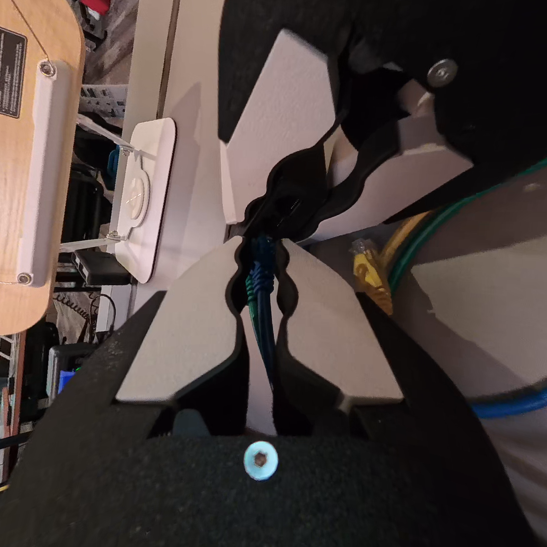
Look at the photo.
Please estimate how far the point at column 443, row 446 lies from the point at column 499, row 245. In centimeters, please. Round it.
Around 10 cm
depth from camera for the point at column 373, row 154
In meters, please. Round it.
Around 0.09 m
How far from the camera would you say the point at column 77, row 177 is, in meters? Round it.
Around 1.42 m
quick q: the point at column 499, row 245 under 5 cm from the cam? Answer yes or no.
No
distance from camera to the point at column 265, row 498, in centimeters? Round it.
Around 5 cm
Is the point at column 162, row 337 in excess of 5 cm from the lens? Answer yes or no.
Yes
